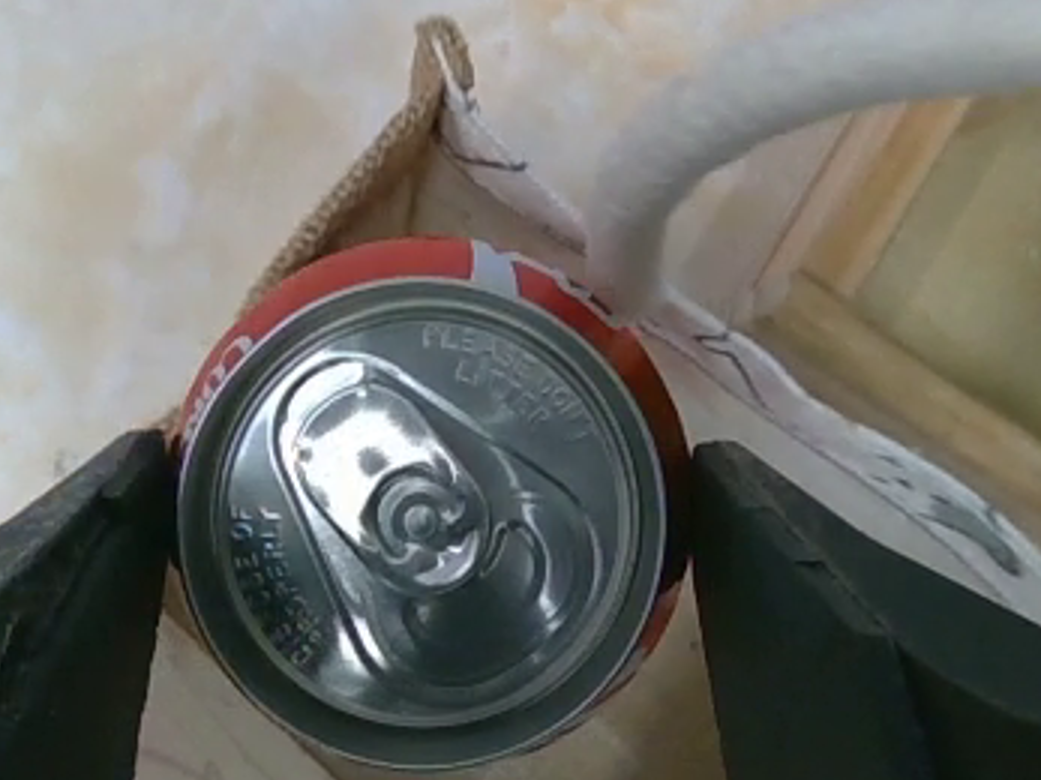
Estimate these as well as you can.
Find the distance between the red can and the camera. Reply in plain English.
Close to 13.0cm.
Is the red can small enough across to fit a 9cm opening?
Yes.
